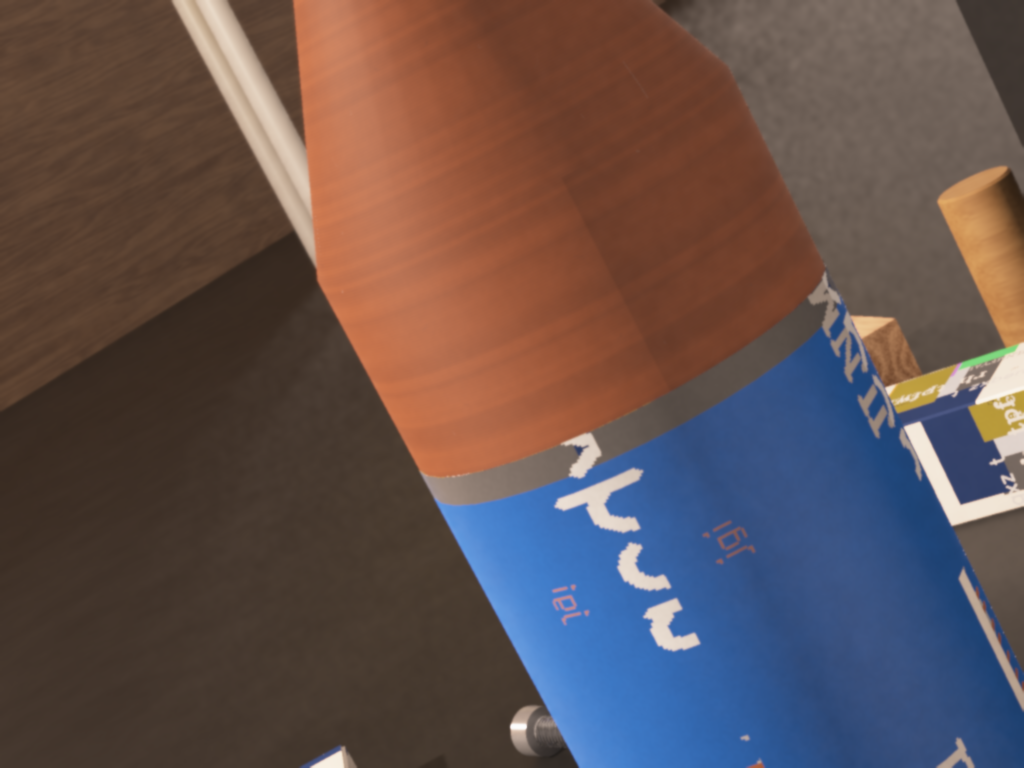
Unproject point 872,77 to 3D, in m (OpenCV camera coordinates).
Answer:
(0.311, -0.265, 1.678)

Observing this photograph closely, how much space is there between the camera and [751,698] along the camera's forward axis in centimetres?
30.0

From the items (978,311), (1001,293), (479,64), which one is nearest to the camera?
(479,64)

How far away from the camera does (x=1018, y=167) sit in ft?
3.473

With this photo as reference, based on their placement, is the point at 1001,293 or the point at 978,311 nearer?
the point at 1001,293

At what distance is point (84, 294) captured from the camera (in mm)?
3150

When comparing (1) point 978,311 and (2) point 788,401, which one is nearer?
(2) point 788,401

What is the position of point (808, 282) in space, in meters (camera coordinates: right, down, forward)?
(0.047, -0.016, 0.306)

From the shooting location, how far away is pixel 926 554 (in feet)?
1.021

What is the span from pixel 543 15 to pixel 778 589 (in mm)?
94

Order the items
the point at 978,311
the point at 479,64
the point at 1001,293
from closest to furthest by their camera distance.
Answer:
1. the point at 479,64
2. the point at 1001,293
3. the point at 978,311

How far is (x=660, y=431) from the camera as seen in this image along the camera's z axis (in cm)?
29.1

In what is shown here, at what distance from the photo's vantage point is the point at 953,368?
637 millimetres

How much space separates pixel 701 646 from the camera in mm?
298

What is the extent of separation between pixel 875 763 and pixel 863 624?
0.072ft

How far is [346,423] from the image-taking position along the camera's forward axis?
1.347 meters

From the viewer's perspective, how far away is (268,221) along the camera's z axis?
3522 millimetres

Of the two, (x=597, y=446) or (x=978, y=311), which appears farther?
(x=978, y=311)

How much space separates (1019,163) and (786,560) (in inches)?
32.26

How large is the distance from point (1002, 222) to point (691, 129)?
0.445m

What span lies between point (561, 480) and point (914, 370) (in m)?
0.479

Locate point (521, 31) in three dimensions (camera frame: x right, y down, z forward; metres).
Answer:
(0.001, -0.053, 0.290)

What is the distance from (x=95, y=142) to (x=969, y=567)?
10.047ft
